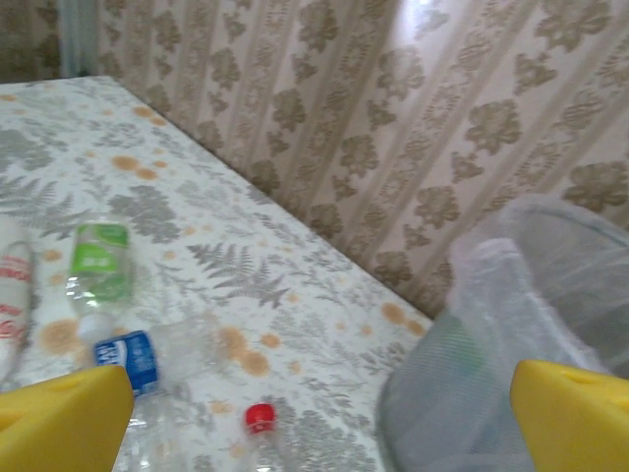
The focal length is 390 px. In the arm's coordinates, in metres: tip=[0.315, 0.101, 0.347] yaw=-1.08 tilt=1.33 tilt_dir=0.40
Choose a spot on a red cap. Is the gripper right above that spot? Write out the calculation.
Red cap: pixel (258, 415)
Where the gripper would land: below the picture
Gap right in the picture ≈ 0.046 m
Gap up in the picture ≈ 0.128 m
Picture right, in the arm's axes = (cos(yaw), sin(yaw)) = (cos(-1.08), sin(-1.08)) = (0.471, -0.882)
Picture up, in the arm's axes = (-sin(yaw), cos(yaw)) = (0.882, 0.471)
Move = gap right × picture right + gap up × picture up = 0.046 × (0.471, -0.882) + 0.128 × (0.882, 0.471) = (0.135, 0.020) m
Goal = tip + move = (0.315, 0.101) + (0.135, 0.020) = (0.450, 0.121) m
Length of the move = √(0.135² + 0.020²) = 0.136 m
Lined up (within 0.02 m)? 0.136 ≥ 0.02, so no
